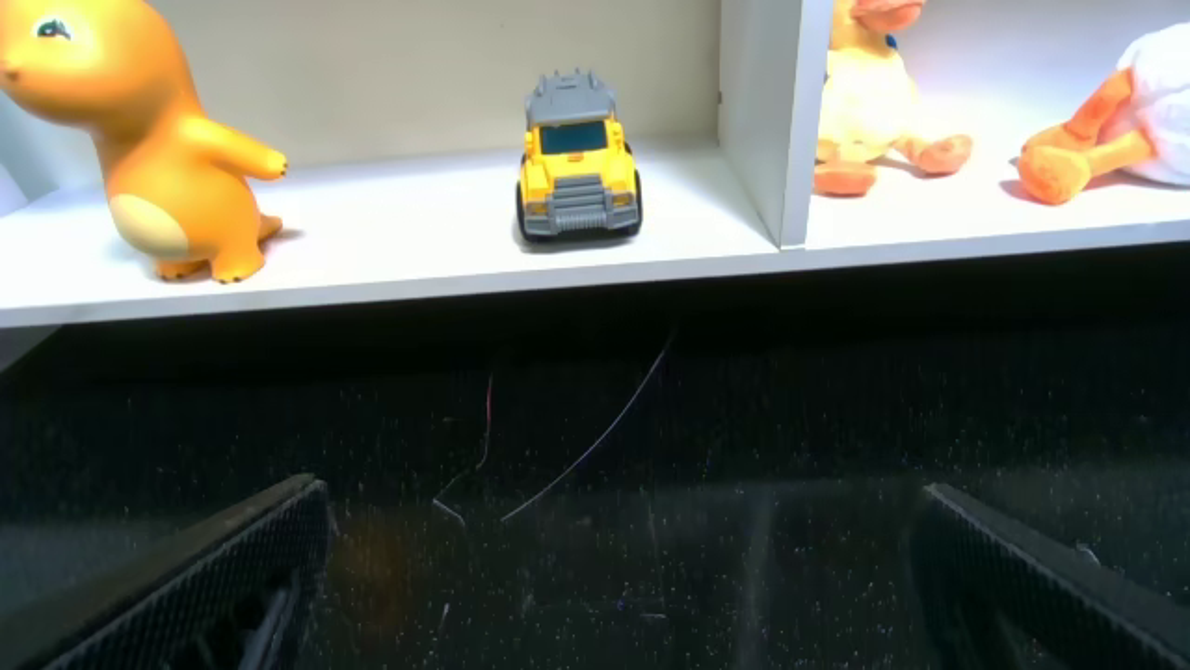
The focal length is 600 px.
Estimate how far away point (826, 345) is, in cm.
38.6
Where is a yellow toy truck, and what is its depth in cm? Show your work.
Location: (581, 177)
Opposite edges: (570, 75), (580, 229)
Apparent size = √((580 - 570)² + (229 - 75)²) = 154 px
Actual size ≈ 7.2 cm
Distance = focal length × actual size / apparent size = 600 × 7.2 / 154 = 28.1 cm
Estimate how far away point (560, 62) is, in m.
0.43
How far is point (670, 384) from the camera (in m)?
0.37
